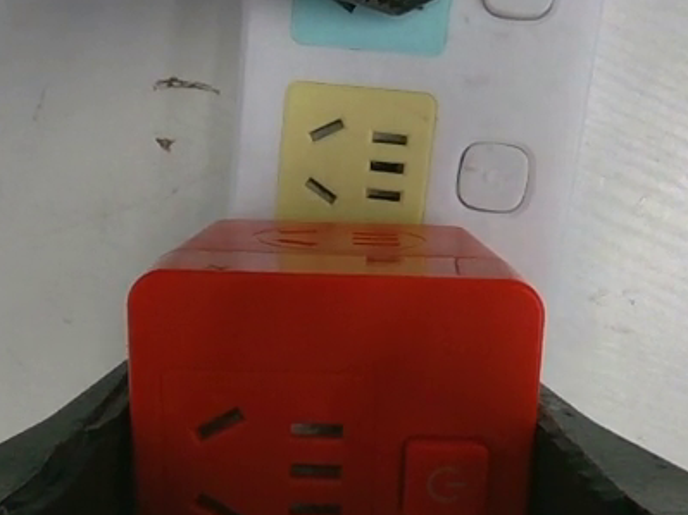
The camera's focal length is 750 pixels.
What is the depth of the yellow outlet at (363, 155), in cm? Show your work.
Actual size ≈ 3.4 cm
Edge pixels: (280, 149), (430, 161)
Size in pixels = √((430 − 280)² + (161 − 149)²) = 150 px
Depth = focal length × actual size ÷ size in pixels = 750 × 3.4 ÷ 150 = 17.0 cm
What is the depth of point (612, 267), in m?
0.194
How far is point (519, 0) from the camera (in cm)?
15.7
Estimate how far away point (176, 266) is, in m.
0.111
